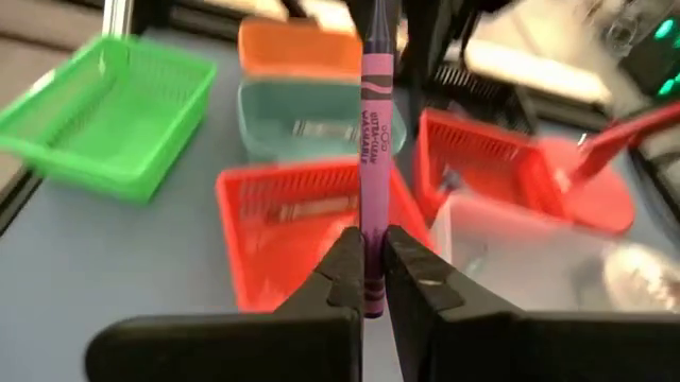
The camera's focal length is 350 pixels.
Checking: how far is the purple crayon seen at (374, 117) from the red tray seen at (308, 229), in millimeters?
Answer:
232 millimeters.
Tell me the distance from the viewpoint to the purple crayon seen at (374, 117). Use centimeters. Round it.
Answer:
10 centimeters.
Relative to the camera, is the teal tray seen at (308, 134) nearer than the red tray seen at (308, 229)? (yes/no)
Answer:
No.
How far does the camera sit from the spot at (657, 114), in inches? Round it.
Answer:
14 inches.
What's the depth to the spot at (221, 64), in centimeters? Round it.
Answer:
43 centimeters.
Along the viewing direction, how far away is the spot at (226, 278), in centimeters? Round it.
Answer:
28 centimeters.
